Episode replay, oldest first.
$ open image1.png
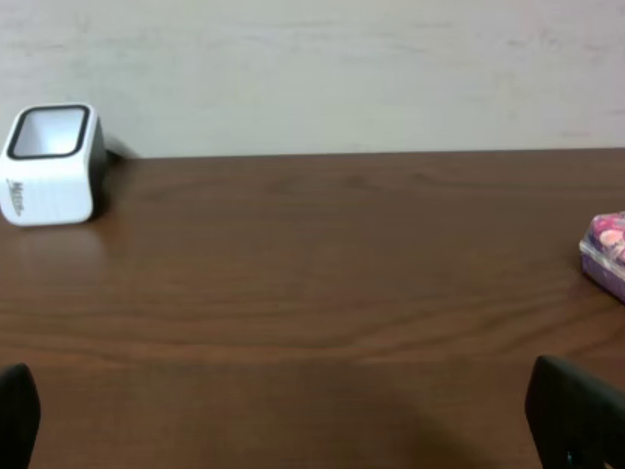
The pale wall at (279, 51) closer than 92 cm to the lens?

yes

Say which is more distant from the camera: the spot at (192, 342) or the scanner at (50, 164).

scanner at (50, 164)

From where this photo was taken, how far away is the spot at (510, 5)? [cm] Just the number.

52.8

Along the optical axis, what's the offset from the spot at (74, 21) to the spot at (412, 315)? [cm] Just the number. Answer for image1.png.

-12.8

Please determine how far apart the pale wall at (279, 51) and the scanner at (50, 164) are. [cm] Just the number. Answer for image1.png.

26.3

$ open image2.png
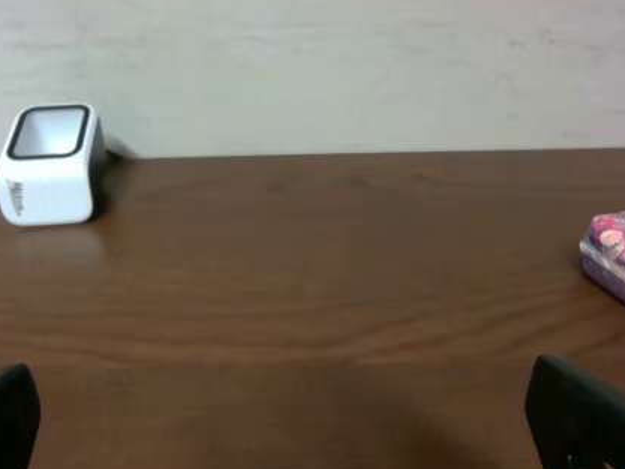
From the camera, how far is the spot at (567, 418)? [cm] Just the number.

8.7

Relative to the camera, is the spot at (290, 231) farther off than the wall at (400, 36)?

no

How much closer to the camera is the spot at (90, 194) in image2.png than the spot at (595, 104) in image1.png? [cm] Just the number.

16.7

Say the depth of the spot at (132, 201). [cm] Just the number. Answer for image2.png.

49.7

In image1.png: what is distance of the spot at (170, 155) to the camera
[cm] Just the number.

58.0

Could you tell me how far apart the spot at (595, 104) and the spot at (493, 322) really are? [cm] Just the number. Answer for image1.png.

39.0

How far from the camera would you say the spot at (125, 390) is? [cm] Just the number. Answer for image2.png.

29.3

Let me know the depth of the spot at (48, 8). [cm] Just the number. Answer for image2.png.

48.3

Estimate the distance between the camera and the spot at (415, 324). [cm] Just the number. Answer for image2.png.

35.4

